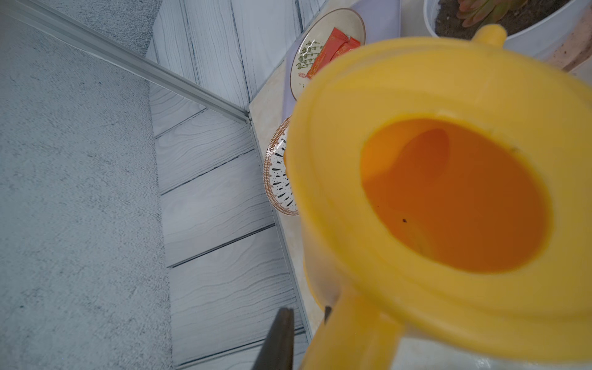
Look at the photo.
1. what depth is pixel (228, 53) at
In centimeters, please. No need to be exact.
Depth: 51 cm.
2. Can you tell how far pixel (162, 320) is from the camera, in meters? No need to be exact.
I'd say 0.29 m.
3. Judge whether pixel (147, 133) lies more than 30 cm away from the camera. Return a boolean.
True
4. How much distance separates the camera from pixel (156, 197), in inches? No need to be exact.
Its depth is about 14 in.
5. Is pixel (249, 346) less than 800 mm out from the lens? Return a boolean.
True
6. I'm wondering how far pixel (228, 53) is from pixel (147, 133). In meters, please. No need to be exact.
Close to 0.27 m.
